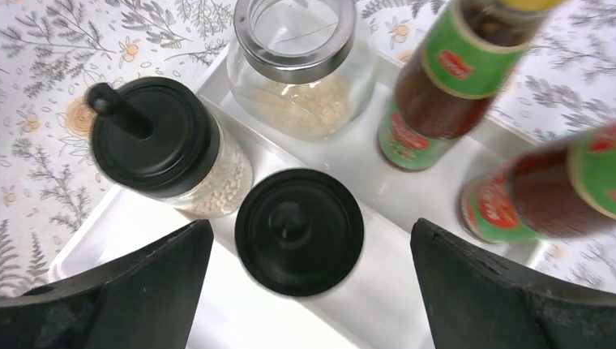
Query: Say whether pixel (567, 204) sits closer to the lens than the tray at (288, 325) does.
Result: Yes
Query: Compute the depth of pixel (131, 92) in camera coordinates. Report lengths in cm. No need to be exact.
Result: 18 centimetres
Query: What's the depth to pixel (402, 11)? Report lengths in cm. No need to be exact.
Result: 32 centimetres
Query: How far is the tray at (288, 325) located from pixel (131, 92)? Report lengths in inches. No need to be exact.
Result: 7 inches
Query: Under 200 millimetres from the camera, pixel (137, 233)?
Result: No
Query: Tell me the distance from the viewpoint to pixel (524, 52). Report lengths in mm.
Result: 132 millimetres
